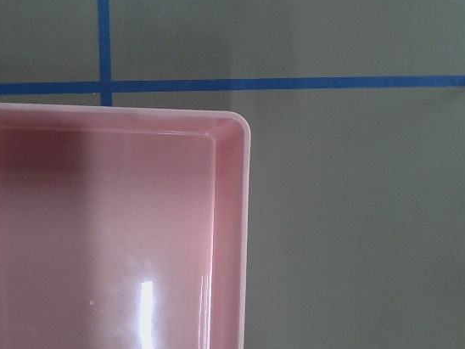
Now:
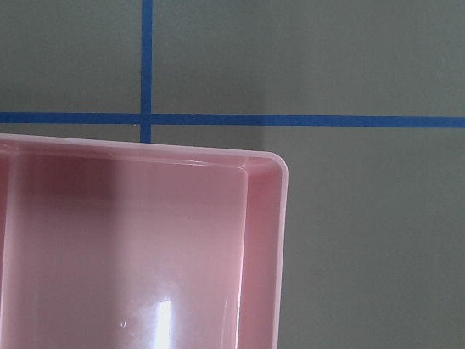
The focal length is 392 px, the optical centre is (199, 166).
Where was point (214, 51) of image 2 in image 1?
[176, 12]
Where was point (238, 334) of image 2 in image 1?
[211, 307]
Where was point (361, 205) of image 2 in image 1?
[335, 170]
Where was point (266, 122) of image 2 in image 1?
[233, 87]
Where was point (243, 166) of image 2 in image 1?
[209, 133]
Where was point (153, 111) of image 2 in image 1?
[113, 78]
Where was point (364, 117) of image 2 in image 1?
[336, 78]
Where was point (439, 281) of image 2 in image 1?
[416, 245]
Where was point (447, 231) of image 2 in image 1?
[424, 194]
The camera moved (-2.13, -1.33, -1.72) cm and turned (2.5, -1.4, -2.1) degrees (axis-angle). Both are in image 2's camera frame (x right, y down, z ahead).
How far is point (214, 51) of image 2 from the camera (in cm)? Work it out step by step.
In image 1: (176, 12)
Lens distortion: small
With the camera's turn undone = (176, 12) rotated by (-2.5, 1.4, 2.1) degrees = (191, 31)
Parallax in x = 191 − 214 = -23 px
Pixels from centre = 191 − 199 = -8 px
Depth = (focal length × move right − pixels from centre × move ahead) ÷ parallax = (392 × (-2.13) − (-8) × (-1.72)) ÷ (-23) = (-834.96 − 13.76) ÷ (-23) = -848.72 ÷ (-23) = 36.9 cm
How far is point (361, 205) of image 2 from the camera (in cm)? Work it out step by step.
In image 1: (335, 170)
Lens distortion: small
With the camera's turn undone = (335, 170) rotated by (-2.5, 1.4, 2.1) degrees = (346, 192)
Parallax in x = 346 − 361 = -15 px
Pixels from centre = 346 − 199 = 147 px
Depth = (focal length × move right − pixels from centre × move ahead) ÷ parallax = (392 × (-2.13) − 147 × (-1.72)) ÷ (-15) = (-834.96 − (-252.84)) ÷ (-15) = -582.12 ÷ (-15) = 38.8 cm
